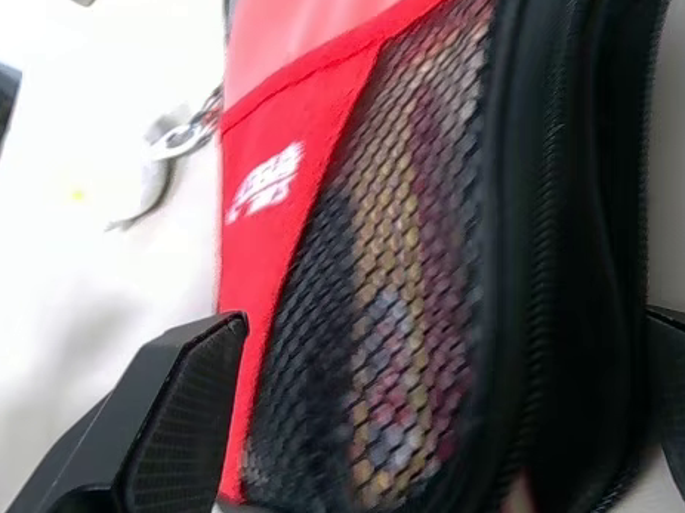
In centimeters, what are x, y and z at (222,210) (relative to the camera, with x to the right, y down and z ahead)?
(-3.5, -1.4, 17.6)

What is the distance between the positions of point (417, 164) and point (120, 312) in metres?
0.224

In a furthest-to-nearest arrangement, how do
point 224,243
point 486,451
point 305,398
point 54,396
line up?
point 54,396
point 224,243
point 305,398
point 486,451

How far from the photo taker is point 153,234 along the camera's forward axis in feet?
0.931

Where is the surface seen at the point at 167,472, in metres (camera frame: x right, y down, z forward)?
(-0.021, 0.026, 0.069)

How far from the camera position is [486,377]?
0.081 metres

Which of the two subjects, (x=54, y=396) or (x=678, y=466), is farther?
(x=54, y=396)

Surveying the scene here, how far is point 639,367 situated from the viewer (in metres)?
0.093

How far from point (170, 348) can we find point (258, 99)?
0.114 metres

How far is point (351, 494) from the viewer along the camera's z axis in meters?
0.094

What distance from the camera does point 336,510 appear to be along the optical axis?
0.096 metres

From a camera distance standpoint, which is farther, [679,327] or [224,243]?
[224,243]

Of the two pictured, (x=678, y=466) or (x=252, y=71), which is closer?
(x=678, y=466)

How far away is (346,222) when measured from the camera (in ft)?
0.404

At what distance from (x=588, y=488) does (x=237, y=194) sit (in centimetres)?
11.7

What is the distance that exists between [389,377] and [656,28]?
79 millimetres

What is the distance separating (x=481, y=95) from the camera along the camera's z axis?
0.313ft

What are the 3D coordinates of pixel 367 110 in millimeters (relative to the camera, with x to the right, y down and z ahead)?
(6, -33, 132)

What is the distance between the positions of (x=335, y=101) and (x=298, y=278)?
0.150 feet

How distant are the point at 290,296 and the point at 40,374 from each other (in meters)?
0.278

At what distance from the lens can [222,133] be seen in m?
0.194

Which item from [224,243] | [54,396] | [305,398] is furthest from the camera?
[54,396]

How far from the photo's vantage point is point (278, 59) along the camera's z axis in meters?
0.177
